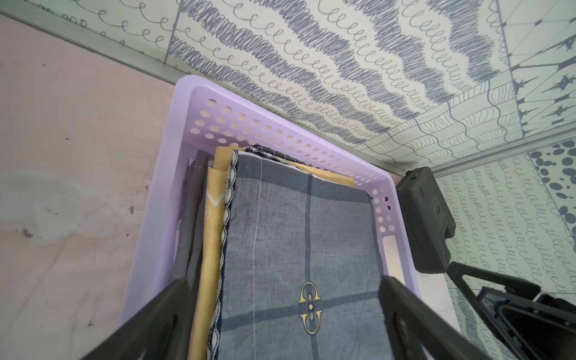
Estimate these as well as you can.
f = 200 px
Q: how far to the basket at (213,119) from the fingertips
[1] 15.3 centimeters [2] 23.6 centimeters
A: 1
Q: From the wrist cam's point of view, where is the yellow cloth at (217,176) relative to the gripper's aim, horizontally and vertically?
[1] left 6.0 centimeters / up 0.6 centimeters [2] right 6.0 centimeters / up 0.6 centimeters
A: 1
Q: How far forward is the yellow cloth at (217,176), measured from the fingertips along where the gripper points?
[1] 5.6 centimeters [2] 16.7 centimeters [3] 9.7 centimeters
A: 3
